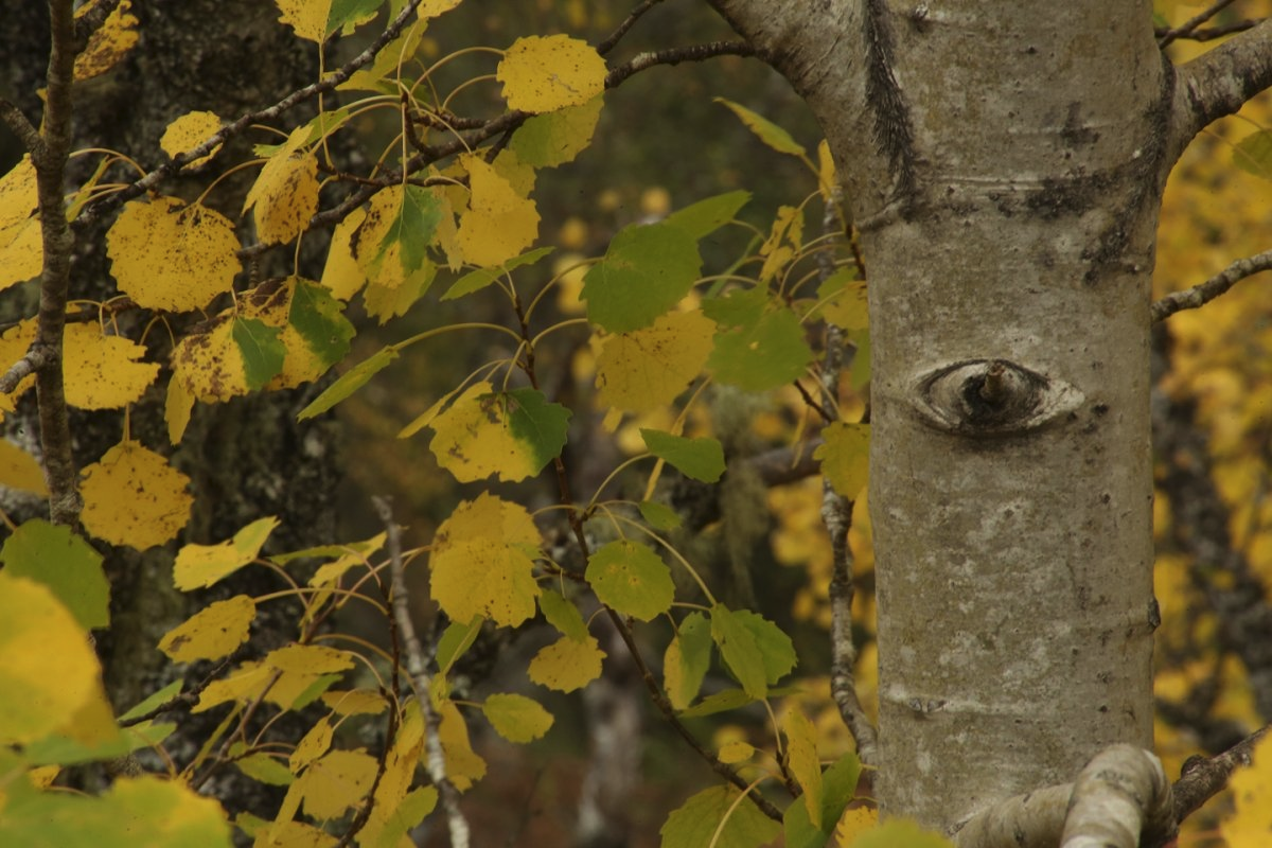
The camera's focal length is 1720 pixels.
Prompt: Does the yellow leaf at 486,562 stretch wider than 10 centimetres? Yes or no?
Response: no

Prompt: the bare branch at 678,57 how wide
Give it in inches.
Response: 0.3 inches

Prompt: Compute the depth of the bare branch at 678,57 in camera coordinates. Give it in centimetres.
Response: 72.4 centimetres

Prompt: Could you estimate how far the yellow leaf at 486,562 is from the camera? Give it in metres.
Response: 0.714 metres

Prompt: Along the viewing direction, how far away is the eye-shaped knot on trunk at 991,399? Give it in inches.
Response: 25.1 inches

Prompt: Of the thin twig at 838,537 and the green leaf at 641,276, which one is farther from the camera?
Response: the thin twig

